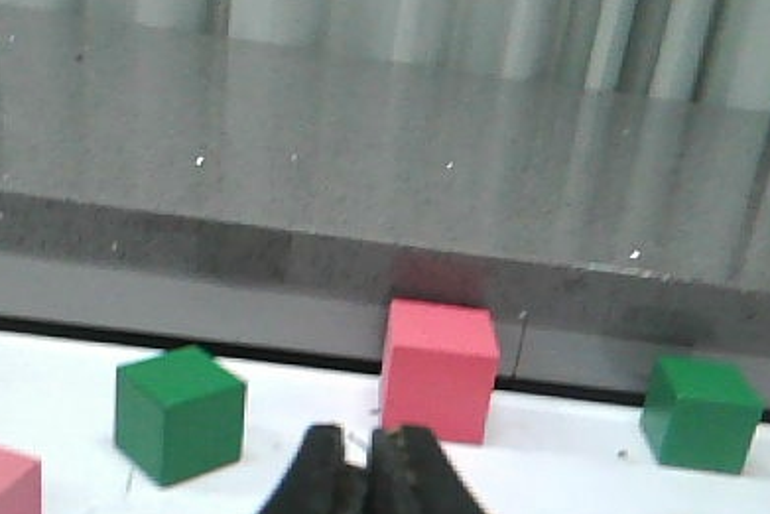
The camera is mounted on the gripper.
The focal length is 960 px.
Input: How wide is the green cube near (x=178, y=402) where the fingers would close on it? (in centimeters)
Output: 6.3 cm
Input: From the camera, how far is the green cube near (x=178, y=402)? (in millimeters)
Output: 462 mm
